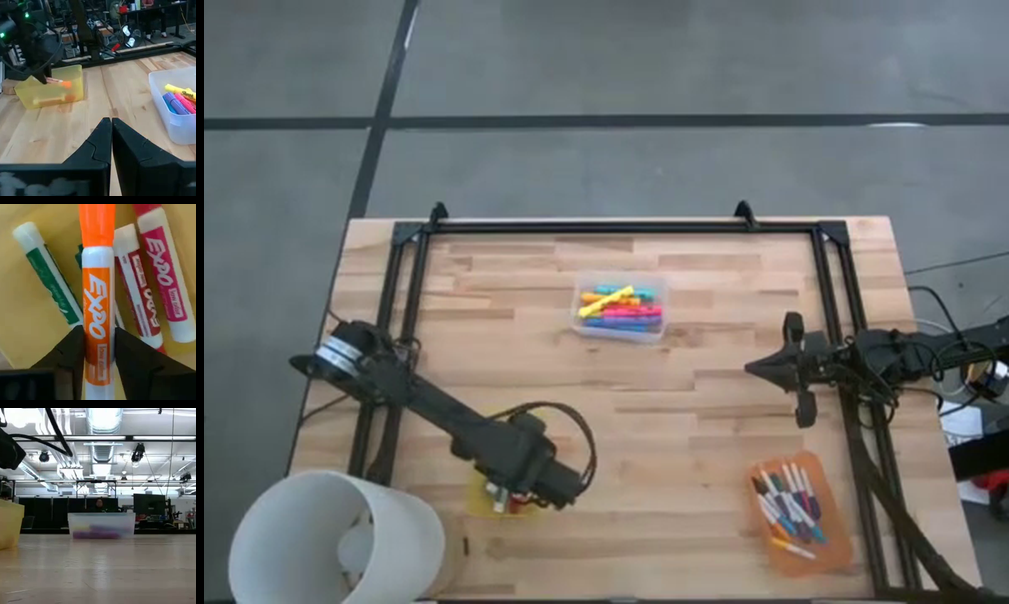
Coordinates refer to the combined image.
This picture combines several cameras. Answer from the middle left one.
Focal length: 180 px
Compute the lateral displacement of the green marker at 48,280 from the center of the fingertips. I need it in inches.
left: 1.4
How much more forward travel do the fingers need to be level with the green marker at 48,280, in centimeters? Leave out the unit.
2.9
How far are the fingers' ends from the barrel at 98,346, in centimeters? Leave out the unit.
1.9
